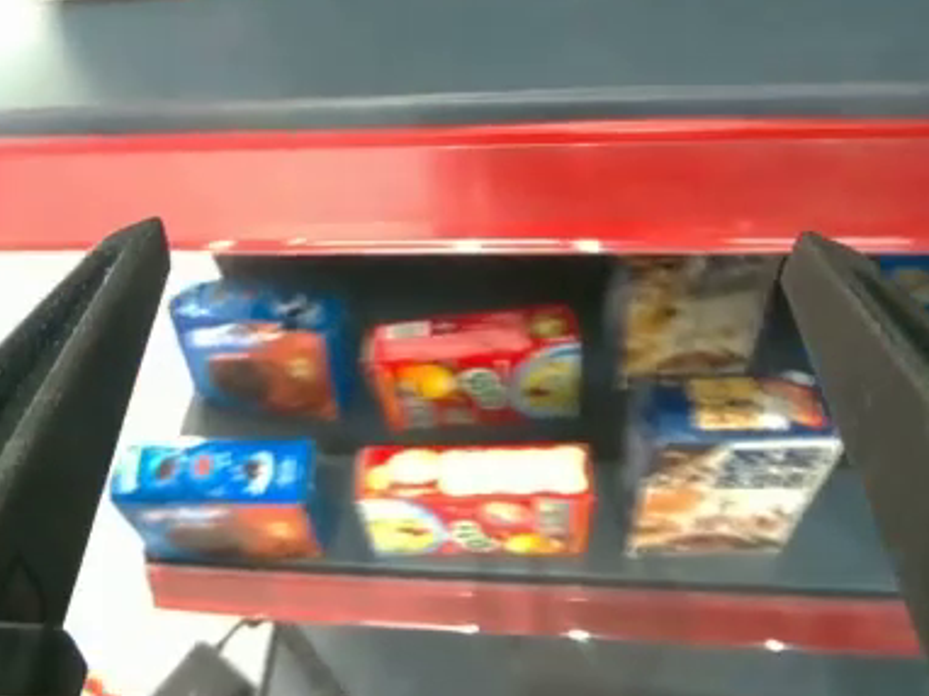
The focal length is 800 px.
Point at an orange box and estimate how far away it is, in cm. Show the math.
Location: (475, 497)
Opposite edges: (356, 498), (592, 498)
Apparent size = 592 - 356 = 236 px
True size: about 15.7 cm
Depth = focal length * true size / apparent size = 800 * 15.7 / 236 = 53.2 cm
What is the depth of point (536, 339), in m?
0.598
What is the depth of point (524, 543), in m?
0.564
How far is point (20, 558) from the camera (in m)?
0.080
